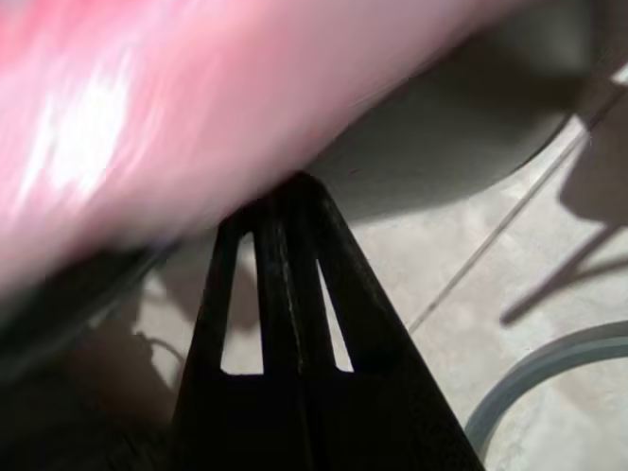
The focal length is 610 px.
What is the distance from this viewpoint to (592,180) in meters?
0.32

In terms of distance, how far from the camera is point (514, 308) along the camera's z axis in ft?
1.18

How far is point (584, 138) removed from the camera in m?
0.32

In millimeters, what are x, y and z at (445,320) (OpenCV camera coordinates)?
(78, 51, 390)

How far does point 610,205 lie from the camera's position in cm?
31.9

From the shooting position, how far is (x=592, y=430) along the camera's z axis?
0.35 m

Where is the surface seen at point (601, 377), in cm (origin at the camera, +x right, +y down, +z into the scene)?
(14.5, 7.2, 33.9)

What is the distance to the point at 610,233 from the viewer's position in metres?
0.32

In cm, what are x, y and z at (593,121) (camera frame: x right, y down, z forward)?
(13.5, -5.6, 31.7)

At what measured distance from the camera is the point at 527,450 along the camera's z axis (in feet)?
1.22

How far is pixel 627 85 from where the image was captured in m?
0.30

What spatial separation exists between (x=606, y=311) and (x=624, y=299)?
11 mm

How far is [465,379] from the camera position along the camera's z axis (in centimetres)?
38.8

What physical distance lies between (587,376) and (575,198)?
9.4 centimetres
